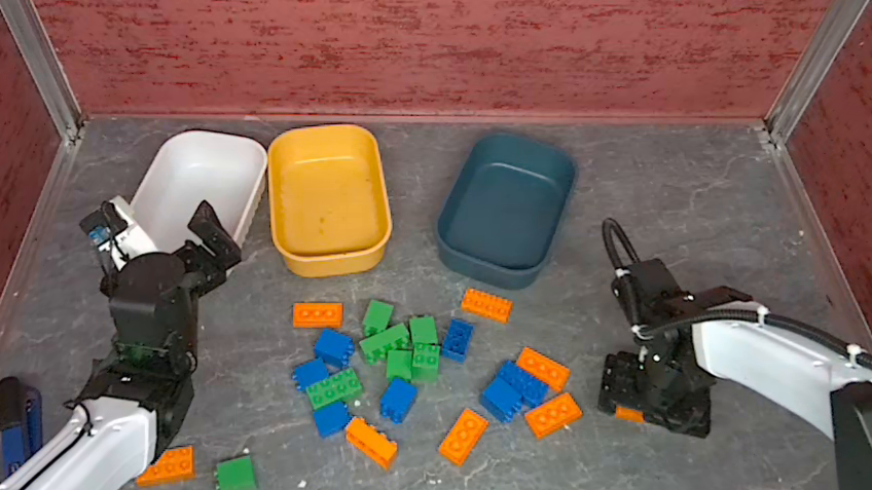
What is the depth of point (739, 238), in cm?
109.4
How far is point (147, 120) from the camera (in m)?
1.247
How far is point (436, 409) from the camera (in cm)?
92.4
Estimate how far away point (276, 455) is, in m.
0.887
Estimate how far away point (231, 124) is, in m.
1.236
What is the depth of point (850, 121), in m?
1.105
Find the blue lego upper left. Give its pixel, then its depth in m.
(332, 346), 0.959 m
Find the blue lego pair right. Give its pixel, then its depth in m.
(511, 390), 0.913 m
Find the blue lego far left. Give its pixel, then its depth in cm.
(310, 373), 94.0 cm
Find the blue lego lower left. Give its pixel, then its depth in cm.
(328, 422), 90.9 cm
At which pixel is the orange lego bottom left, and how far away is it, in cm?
(368, 440), 87.2 cm
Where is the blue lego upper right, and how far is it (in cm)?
(461, 334), 97.2 cm
